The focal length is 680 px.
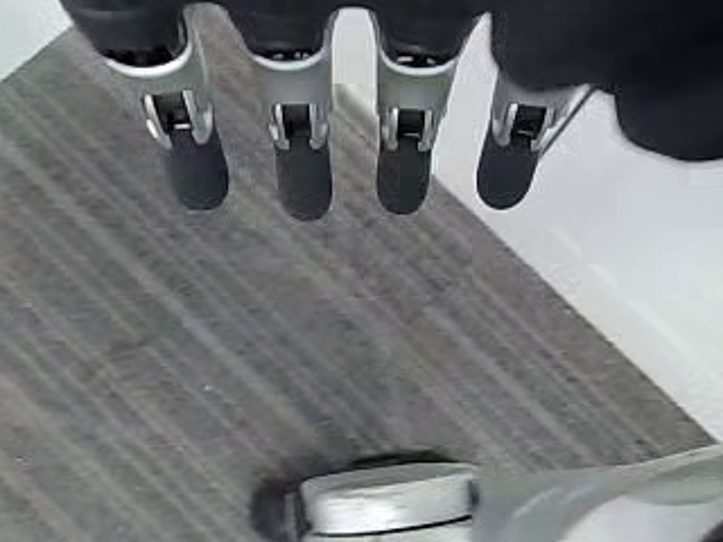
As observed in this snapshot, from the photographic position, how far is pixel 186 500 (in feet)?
2.04

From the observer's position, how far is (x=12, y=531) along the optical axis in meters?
0.61

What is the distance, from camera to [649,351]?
63.4 centimetres

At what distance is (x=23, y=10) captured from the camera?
0.64 m

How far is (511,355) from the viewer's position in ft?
2.27

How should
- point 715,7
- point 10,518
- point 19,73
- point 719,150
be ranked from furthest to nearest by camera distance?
point 19,73 → point 10,518 → point 719,150 → point 715,7

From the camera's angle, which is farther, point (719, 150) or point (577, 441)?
point (577, 441)

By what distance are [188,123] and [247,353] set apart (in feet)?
1.75

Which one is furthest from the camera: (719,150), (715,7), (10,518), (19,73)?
(19,73)

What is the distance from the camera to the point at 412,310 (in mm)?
691

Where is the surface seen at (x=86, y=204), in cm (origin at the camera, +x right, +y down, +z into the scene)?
(-25.8, -6.3, 68.1)

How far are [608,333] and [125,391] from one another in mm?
469

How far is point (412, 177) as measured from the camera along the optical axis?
0.19m

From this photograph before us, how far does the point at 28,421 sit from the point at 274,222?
0.28 m

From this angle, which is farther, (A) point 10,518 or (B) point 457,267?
(B) point 457,267

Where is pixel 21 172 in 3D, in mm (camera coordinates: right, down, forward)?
(-317, -92, 681)

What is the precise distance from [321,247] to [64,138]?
0.873 ft

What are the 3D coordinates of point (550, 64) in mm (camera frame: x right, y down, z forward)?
(24, -26, 84)

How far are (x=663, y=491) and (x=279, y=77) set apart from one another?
131mm

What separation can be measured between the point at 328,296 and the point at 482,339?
0.533 feet

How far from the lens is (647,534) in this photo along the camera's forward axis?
0.15 metres

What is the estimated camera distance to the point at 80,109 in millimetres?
699

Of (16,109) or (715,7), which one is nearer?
(715,7)
